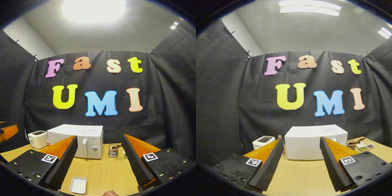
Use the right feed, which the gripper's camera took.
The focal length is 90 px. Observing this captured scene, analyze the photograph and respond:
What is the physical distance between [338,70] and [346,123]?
77.7cm

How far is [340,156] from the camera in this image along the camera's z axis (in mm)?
65

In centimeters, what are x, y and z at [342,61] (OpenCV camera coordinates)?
(69.8, -61.7, 104.6)

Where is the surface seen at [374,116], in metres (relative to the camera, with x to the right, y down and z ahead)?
(1.064, 0.282, 0.760)

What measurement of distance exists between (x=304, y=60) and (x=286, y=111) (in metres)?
0.805

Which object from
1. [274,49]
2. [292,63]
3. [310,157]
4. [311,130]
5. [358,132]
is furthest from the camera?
[274,49]

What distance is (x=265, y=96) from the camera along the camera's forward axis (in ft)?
3.258

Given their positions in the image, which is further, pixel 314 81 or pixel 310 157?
pixel 314 81

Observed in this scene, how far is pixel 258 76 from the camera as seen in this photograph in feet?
3.576

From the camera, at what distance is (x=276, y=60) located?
3.815ft

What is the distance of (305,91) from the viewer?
978 millimetres

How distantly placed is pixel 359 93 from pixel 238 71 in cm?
166.4

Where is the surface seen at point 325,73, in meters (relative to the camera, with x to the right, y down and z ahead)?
(0.397, -0.354, 1.013)

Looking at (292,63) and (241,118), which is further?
(292,63)

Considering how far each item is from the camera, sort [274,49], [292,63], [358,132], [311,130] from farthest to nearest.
[274,49] → [292,63] → [358,132] → [311,130]

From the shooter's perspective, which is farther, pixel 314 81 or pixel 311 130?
pixel 314 81

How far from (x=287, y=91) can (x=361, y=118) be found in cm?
99.4

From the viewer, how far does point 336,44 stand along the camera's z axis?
1917mm

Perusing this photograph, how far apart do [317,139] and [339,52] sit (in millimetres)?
1432

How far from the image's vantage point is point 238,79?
97.1 centimetres

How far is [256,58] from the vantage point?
3.869 ft

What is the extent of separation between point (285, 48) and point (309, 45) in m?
0.796

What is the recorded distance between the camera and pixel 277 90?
100.1 centimetres
